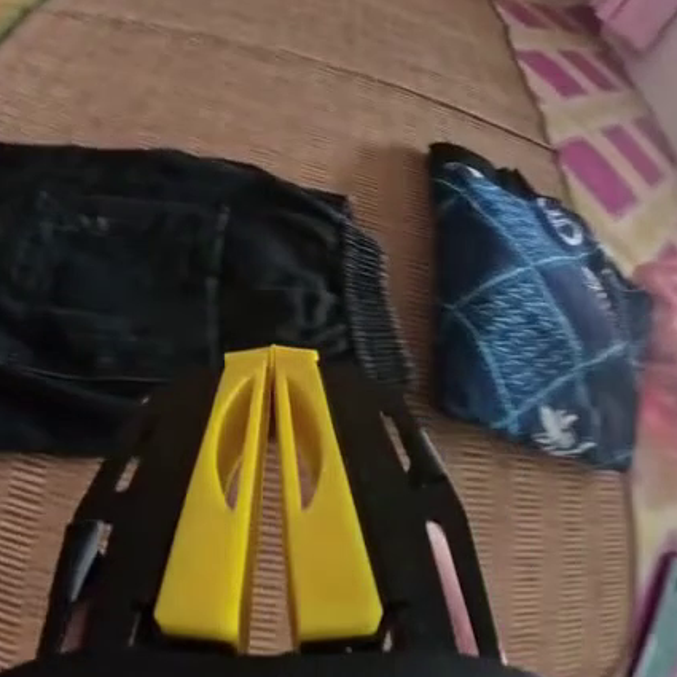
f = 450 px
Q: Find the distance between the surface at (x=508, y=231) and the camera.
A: I'd estimate 16.8 in.
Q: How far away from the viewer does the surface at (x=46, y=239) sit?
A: The camera is 12.1 in from the surface at (x=46, y=239).
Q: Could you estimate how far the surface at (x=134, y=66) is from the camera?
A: 17.6 in from the camera.
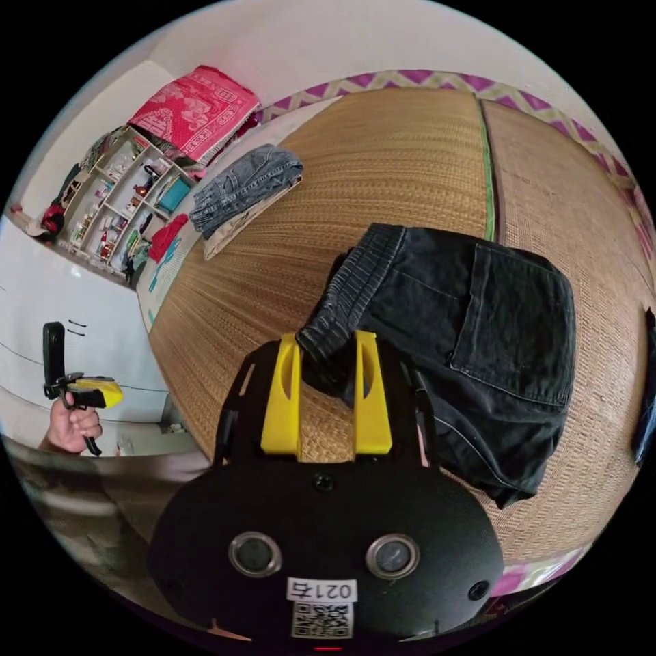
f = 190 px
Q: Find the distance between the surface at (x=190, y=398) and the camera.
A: I'd estimate 15.9 in.
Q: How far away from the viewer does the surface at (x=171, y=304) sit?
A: The camera is 23.8 in from the surface at (x=171, y=304).
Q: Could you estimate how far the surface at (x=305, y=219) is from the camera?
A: 16.1 in from the camera.
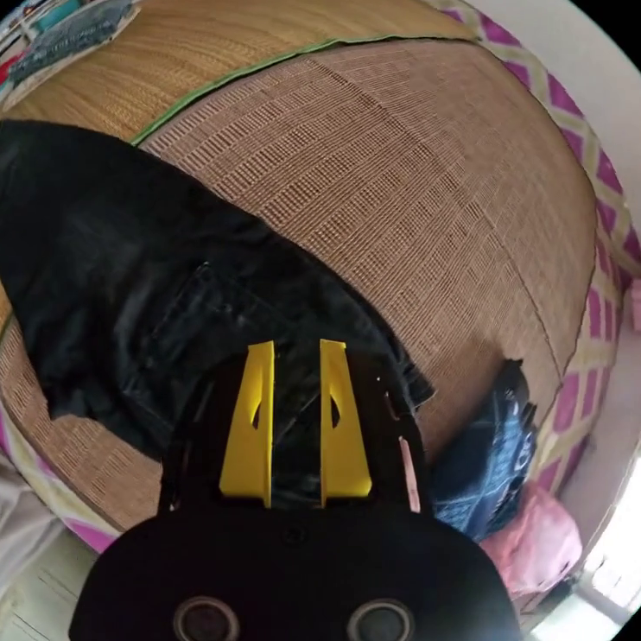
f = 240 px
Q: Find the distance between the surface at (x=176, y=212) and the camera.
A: I'd estimate 9.3 in.
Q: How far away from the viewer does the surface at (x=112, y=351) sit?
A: The camera is 8.5 in from the surface at (x=112, y=351).
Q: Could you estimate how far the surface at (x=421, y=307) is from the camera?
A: 12.6 in from the camera.
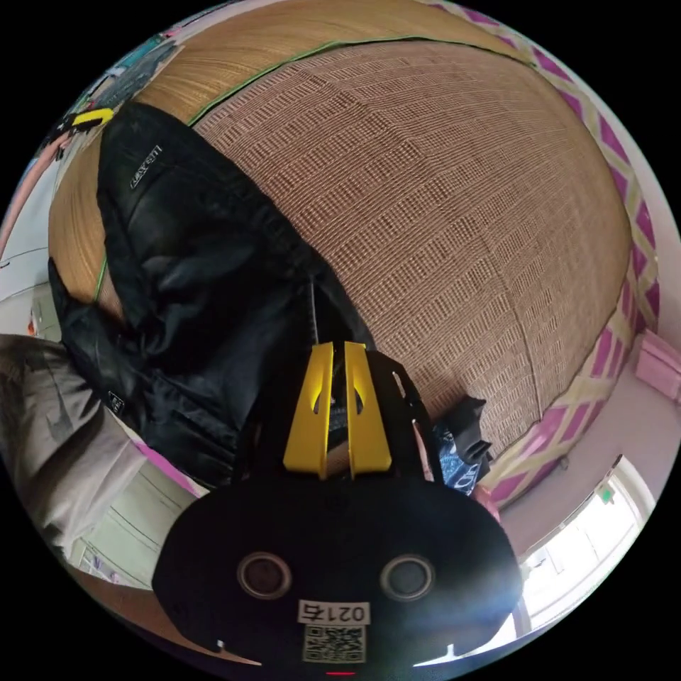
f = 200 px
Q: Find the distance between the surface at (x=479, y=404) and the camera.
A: I'd estimate 9.8 in.
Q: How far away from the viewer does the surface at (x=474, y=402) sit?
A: The camera is 10.1 in from the surface at (x=474, y=402).
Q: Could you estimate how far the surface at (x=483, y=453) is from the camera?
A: 9.8 in from the camera.
